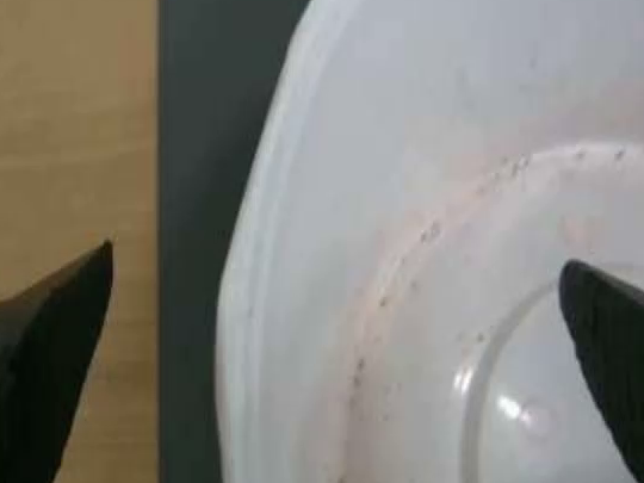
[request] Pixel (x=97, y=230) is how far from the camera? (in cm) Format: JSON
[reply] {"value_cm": 22.3}
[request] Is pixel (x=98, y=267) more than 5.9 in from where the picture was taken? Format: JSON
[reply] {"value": false}
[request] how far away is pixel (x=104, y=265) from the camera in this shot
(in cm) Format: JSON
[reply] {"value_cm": 12.3}
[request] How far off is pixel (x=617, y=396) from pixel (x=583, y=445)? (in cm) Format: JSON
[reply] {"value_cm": 8.0}
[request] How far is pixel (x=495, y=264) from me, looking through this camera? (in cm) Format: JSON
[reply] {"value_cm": 19.7}
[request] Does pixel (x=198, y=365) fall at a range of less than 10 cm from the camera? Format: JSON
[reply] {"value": false}
